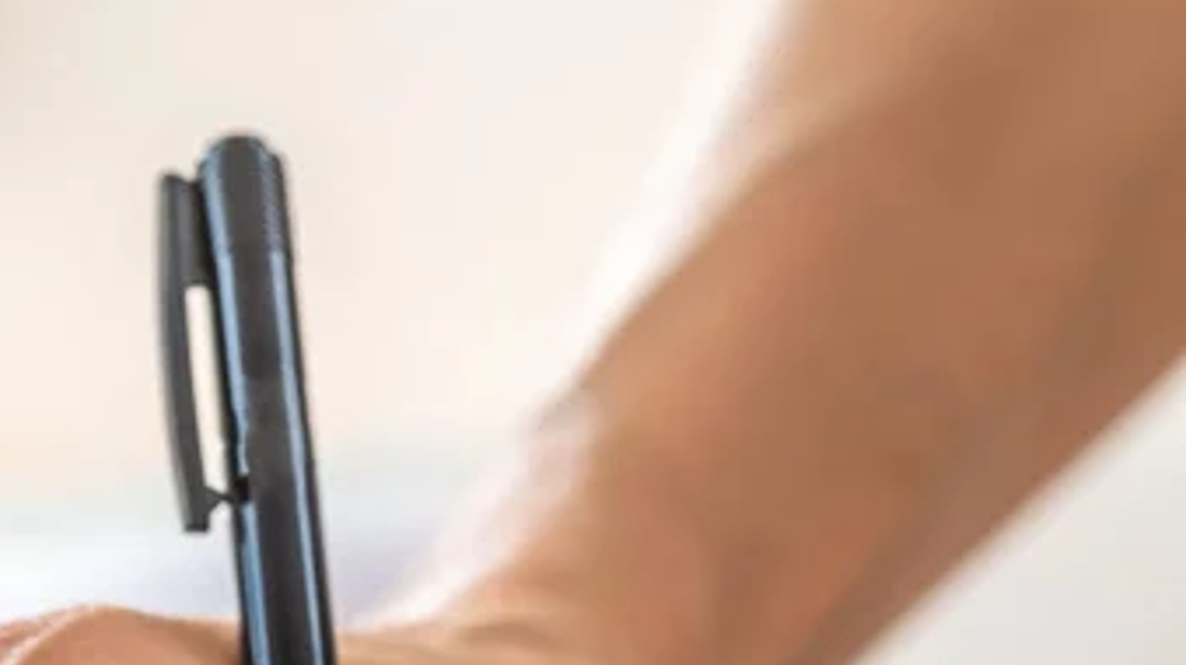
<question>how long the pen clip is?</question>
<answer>~37 mm</answer>
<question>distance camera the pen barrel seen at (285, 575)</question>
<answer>~410 mm</answer>
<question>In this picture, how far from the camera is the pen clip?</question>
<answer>~436 mm</answer>
